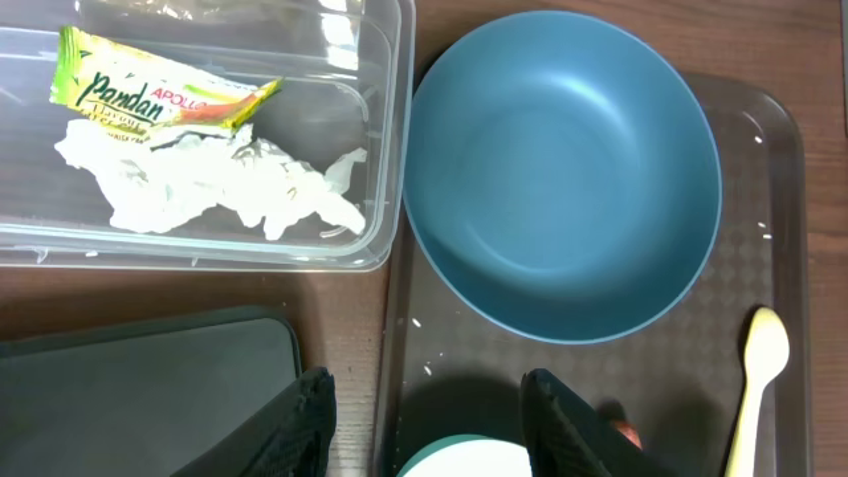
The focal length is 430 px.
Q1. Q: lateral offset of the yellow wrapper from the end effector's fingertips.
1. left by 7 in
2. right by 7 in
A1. 1

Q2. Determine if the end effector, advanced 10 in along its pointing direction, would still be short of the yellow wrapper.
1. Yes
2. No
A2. 2

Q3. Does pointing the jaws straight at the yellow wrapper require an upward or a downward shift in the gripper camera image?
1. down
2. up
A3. 2

